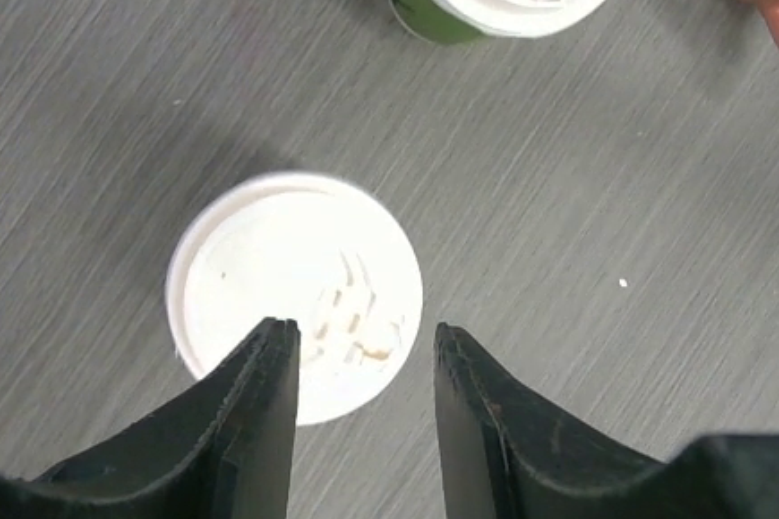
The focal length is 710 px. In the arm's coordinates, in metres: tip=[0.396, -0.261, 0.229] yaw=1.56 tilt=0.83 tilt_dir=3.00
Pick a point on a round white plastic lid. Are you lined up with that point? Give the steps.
Round white plastic lid: at (296, 244)
Spot straight below the gripper: (325, 284)
Offset right in the image ≈ -0.010 m
Offset up in the image ≈ 0.014 m
Image right, in the arm's axes = (cos(yaw), sin(yaw)) = (cos(1.56), sin(1.56)) = (0.011, 1.000)
Image up, in the arm's axes = (-sin(yaw), cos(yaw)) = (-1.000, 0.011)
Move = offset right × image right + offset up × image up = -0.010 × (0.011, 1.000) + 0.014 × (-1.000, 0.011) = (-0.014, -0.010) m
Goal = tip + move = (0.396, -0.261) + (-0.014, -0.010) = (0.382, -0.271) m
Distance to move = √((-0.014)² + (-0.010)²) = 0.017 m
Lined up (within 0.02 m)? 0.017 < 0.02, so yes
